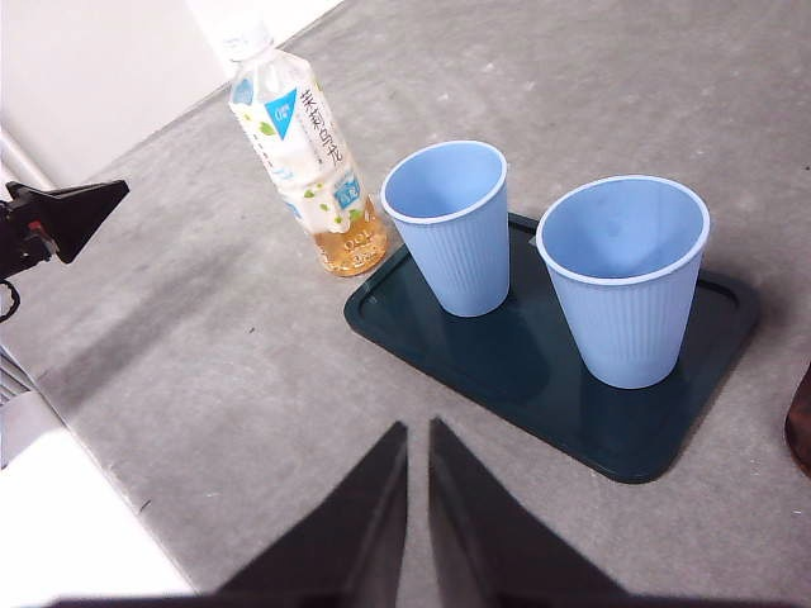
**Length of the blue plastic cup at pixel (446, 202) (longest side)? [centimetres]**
approximately 12.1 cm

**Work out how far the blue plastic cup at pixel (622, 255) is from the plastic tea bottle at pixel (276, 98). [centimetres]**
approximately 23.6 cm

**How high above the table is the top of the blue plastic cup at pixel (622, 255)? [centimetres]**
approximately 10.8 cm

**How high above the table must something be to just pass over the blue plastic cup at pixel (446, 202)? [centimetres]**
approximately 10.5 cm

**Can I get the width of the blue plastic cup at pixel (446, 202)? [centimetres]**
approximately 7.1 cm

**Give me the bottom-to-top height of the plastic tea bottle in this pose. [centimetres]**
approximately 20.9 cm

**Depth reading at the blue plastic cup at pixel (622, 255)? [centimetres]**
approximately 34.4 cm

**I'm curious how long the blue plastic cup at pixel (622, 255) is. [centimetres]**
approximately 11.6 cm

